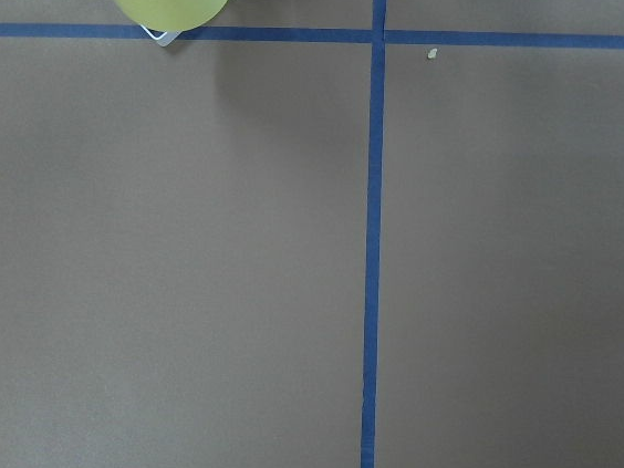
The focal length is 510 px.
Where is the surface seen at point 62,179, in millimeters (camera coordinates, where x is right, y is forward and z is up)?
(-182, 378, 40)

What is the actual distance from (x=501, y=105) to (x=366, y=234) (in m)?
0.134

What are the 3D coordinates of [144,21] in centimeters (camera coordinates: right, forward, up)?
(-9.5, 29.3, 12.0)

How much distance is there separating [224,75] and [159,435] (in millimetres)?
267

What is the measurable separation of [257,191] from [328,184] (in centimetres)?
5.2

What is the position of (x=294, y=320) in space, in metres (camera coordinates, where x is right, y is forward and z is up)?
(-0.012, 0.375, -0.063)

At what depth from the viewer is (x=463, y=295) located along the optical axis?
0.372m

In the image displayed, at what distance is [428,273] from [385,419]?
111 millimetres

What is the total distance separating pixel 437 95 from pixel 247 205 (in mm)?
159

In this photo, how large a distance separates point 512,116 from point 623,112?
80 mm

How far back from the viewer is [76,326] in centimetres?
37.9

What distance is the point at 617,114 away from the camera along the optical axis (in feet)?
1.208

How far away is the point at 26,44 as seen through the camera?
1.240ft

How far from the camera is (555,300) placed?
0.370 meters

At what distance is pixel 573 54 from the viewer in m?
0.369

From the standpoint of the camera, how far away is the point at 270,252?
1.231 ft

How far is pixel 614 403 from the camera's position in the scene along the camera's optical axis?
0.370 m

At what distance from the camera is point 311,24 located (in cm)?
37.3
